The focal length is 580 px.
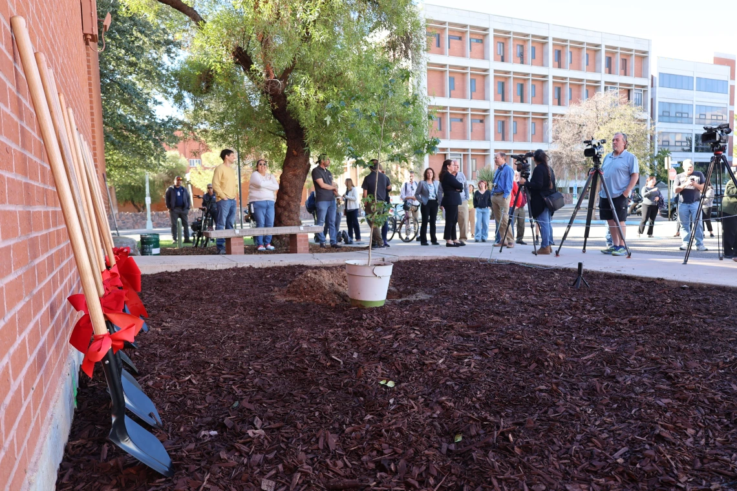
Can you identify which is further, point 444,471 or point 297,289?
point 297,289

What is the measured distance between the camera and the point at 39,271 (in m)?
2.23

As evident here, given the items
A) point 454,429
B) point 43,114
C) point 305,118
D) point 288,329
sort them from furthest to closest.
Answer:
point 305,118
point 288,329
point 454,429
point 43,114

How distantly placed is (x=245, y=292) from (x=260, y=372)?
3.00 m

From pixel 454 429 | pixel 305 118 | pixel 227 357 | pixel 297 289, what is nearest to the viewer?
pixel 454 429

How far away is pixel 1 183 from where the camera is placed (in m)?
1.63

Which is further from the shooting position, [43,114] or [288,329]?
[288,329]

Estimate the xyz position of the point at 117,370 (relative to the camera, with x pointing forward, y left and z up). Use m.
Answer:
(2.55, 1.11, -0.55)

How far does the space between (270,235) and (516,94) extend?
45.7 meters

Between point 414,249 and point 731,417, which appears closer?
point 731,417

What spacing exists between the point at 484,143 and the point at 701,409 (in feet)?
165

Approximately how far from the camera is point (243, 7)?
415 inches

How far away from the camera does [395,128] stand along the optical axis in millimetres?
12750

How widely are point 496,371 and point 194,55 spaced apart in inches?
388

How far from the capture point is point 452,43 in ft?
163

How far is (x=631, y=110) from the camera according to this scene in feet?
139

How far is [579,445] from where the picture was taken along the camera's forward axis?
102 inches

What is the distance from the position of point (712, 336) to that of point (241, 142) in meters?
12.7

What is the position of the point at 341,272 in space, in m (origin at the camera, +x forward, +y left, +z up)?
(7.17, 0.34, -0.33)

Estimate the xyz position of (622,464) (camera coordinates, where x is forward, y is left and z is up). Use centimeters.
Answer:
(243, -107, -92)

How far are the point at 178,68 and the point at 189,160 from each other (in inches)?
1752

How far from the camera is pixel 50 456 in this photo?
7.02ft

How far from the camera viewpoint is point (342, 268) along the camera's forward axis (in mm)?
7969
